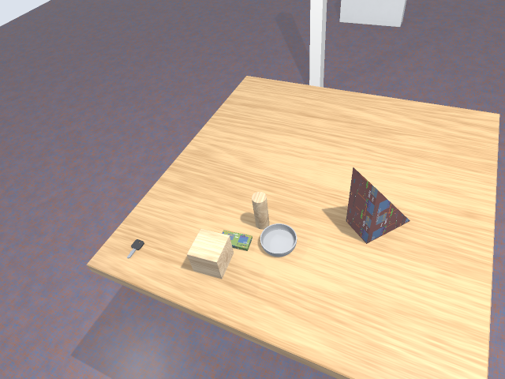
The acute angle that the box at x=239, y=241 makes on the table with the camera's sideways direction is 18 degrees.
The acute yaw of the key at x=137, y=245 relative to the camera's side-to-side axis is 65 degrees.
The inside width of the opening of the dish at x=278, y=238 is 6.7 cm.
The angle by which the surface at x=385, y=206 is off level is 90 degrees.
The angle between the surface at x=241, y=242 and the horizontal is 0 degrees.
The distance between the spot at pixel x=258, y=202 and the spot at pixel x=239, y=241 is 9.2 cm.
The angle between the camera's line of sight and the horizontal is 46 degrees.
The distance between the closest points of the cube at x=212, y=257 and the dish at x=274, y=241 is 5.5 cm.
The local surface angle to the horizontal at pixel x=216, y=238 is 0 degrees.
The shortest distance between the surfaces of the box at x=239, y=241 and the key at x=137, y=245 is 15.7 cm.
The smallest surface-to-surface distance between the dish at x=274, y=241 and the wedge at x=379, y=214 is 10.9 cm.
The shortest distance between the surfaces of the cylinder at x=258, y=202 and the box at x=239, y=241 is 2.7 cm.
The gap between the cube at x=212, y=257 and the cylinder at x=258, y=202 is 7.4 cm.
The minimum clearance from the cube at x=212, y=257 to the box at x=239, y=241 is 0.9 cm.
